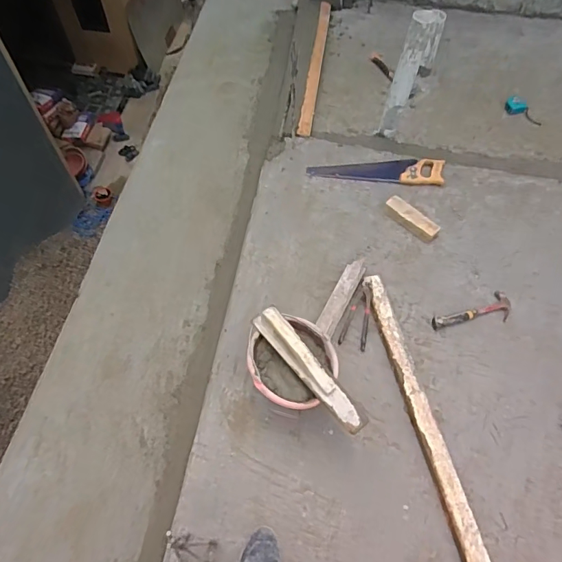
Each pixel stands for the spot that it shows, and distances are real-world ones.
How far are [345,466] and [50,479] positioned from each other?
807mm

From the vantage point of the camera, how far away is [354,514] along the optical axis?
1161mm

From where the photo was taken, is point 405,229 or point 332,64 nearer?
point 405,229

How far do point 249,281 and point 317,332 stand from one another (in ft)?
1.23

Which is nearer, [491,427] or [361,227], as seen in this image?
[491,427]

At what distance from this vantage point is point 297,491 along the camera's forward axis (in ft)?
3.92

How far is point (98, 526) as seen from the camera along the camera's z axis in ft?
3.87

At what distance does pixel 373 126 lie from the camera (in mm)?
1994

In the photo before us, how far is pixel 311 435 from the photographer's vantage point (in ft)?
4.10

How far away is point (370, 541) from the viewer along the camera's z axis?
1132mm

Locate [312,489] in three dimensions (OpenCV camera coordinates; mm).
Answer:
(85, 557, 1193)

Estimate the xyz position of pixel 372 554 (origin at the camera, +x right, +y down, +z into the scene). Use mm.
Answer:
(230, 684, 1119)

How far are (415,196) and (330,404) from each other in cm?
100.0

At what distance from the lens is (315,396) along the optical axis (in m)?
1.17

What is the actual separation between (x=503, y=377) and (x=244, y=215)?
1.04m

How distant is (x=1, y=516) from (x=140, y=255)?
869 mm

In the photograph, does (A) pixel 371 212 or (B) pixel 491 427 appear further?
(A) pixel 371 212

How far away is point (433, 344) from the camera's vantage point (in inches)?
55.94

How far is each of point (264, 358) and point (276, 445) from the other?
247mm

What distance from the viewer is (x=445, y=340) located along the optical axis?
1.43 m

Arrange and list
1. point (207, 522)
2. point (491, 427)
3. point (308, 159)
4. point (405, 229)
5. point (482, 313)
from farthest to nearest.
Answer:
point (308, 159) → point (405, 229) → point (482, 313) → point (491, 427) → point (207, 522)

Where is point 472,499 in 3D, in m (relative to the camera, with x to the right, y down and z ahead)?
(0.510, 0.583, 1.191)

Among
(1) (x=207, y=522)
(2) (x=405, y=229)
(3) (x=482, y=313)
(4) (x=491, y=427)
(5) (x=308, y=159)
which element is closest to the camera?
(1) (x=207, y=522)
